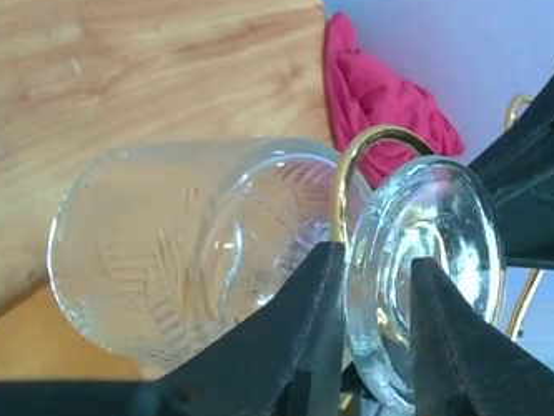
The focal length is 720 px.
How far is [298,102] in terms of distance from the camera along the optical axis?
0.731 m

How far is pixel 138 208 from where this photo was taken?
0.159 metres

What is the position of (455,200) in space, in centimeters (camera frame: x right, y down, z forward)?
(4.0, -0.2, 15.9)

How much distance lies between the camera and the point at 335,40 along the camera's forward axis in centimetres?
78.4

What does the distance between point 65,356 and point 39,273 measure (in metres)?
0.056

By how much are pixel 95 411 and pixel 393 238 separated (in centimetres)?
11.8

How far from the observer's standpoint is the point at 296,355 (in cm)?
8.8

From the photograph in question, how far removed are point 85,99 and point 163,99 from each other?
74 millimetres

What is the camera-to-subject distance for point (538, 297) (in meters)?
0.870

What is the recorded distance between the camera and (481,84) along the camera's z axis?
80.8 centimetres

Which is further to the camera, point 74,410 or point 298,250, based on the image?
point 298,250

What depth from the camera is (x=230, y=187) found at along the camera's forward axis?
0.517ft

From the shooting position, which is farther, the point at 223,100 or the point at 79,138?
the point at 223,100

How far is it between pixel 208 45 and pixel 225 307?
51.5cm

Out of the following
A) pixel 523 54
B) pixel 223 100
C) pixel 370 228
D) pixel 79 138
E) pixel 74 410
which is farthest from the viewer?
pixel 523 54

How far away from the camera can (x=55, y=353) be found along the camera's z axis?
18.12 inches

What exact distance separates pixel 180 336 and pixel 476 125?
0.738 m

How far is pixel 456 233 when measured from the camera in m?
0.157

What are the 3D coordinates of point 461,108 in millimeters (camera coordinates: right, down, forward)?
(221, -118, 833)

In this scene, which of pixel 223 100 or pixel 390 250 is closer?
pixel 390 250

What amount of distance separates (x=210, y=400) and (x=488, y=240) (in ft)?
0.340

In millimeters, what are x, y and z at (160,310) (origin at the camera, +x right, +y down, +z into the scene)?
(-23, 21, 153)

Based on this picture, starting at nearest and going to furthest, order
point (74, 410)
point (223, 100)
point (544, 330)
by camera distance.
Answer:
1. point (74, 410)
2. point (223, 100)
3. point (544, 330)
